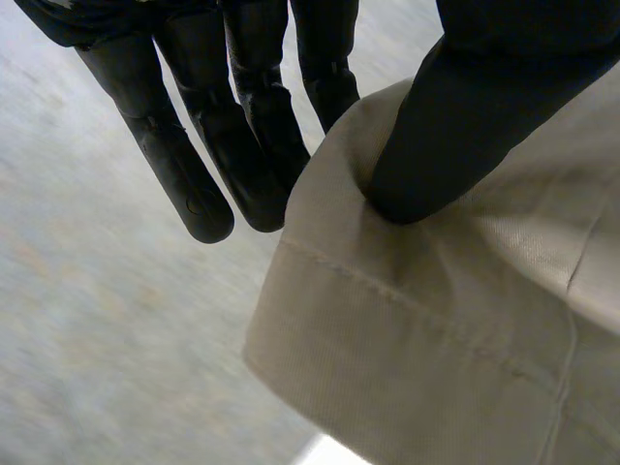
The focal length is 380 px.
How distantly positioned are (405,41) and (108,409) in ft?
3.300

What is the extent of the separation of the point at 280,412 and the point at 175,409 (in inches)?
7.33

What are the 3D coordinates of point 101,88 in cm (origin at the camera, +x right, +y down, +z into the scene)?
(-39.8, -28.0, 71.6)

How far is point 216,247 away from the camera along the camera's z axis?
2.379ft

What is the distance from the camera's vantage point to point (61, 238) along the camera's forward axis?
0.657m

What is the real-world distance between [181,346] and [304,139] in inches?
18.92

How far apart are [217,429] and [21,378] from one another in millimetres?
327

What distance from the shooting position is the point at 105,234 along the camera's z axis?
0.676m

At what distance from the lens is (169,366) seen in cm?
66.7

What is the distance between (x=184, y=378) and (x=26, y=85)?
0.602 meters

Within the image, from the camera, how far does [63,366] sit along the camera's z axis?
624mm

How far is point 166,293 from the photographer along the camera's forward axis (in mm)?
687

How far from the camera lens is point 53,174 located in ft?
2.204

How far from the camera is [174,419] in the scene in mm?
655

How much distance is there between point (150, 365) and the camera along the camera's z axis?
25.97 inches

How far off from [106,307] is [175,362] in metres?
0.155

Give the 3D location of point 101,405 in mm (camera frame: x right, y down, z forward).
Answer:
(-350, 283, 629)

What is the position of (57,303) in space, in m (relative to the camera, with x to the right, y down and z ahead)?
(-0.429, 0.115, 0.638)
